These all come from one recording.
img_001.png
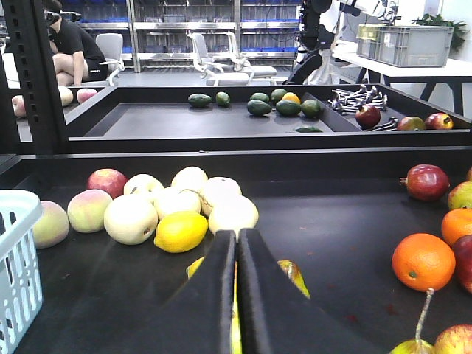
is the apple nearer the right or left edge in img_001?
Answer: left
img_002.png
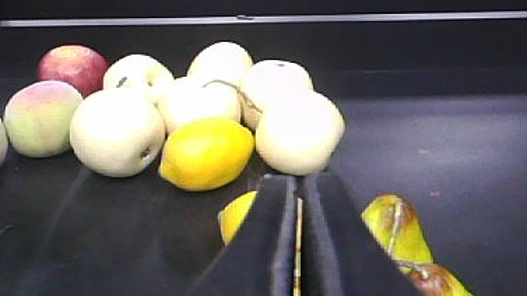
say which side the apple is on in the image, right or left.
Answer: left
